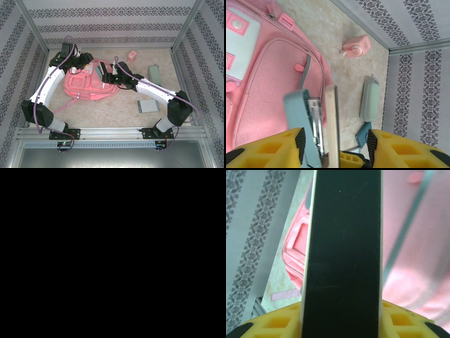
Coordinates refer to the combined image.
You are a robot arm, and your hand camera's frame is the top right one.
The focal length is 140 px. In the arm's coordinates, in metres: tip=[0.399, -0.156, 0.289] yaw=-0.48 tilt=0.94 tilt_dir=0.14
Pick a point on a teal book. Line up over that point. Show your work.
Teal book: pixel (301, 115)
Going straight down, the gripper lands at: (250, 108)
Gap right in the picture ≈ 0.030 m
Gap up in the picture ≈ -0.002 m
Picture right, in the arm's axes = (cos(yaw), sin(yaw)) = (cos(-0.48), sin(-0.48)) = (0.887, -0.462)
Picture up, in the arm's axes = (-sin(yaw), cos(yaw)) = (0.462, 0.887)
Move = gap right × picture right + gap up × picture up = 0.030 × (0.887, -0.462) + (-0.002) × (0.462, 0.887) = (0.026, -0.016) m
New position = tip + move = (0.399, -0.156) + (0.026, -0.016) = (0.425, -0.172) m
Length of the move = √(0.026² + (-0.016)²) = 0.031 m
Lined up before moving (within 0.02 m)? 0.031 ≥ 0.02, so no
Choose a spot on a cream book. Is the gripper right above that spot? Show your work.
Cream book: pixel (330, 119)
Going straight down, the gripper lands at: (250, 108)
Gap right in the picture ≈ 0.048 m
Gap up in the picture ≈ -0.004 m
Picture right, in the arm's axes = (cos(yaw), sin(yaw)) = (cos(-0.48), sin(-0.48)) = (0.887, -0.462)
Picture up, in the arm's axes = (-sin(yaw), cos(yaw)) = (0.462, 0.887)
Move = gap right × picture right + gap up × picture up = 0.048 × (0.887, -0.462) + (-0.004) × (0.462, 0.887) = (0.041, -0.026) m
New position = tip + move = (0.399, -0.156) + (0.041, -0.026) = (0.440, -0.182) m
Length of the move = √(0.041² + (-0.026)²) = 0.049 m
Lined up (within 0.02 m)? 0.049 ≥ 0.02, so no
